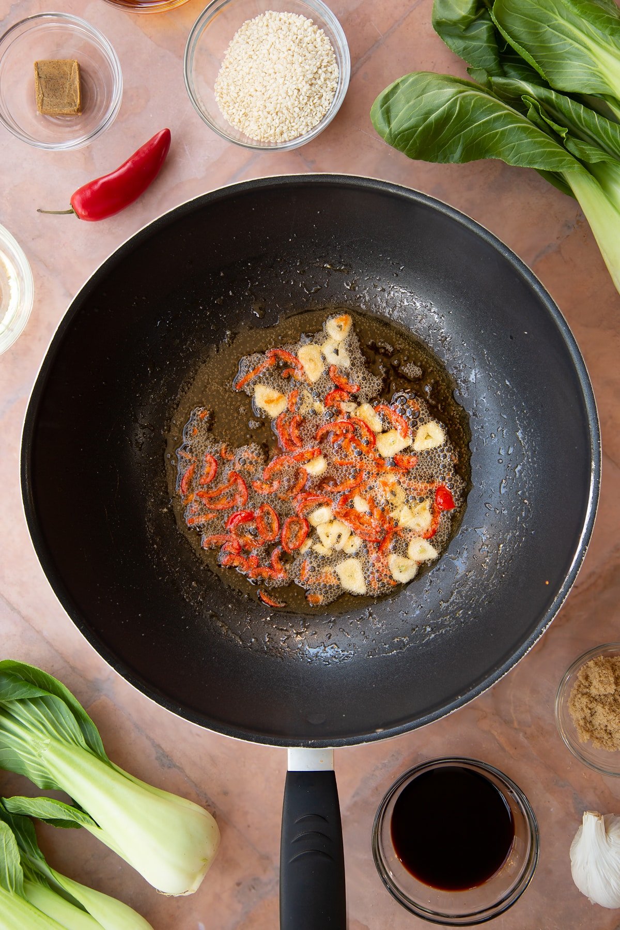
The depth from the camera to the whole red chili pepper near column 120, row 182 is 0.445 m.
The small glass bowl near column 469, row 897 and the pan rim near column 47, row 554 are 0.291 m apart.
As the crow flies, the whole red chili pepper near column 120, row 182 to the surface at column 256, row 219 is 0.074 m.
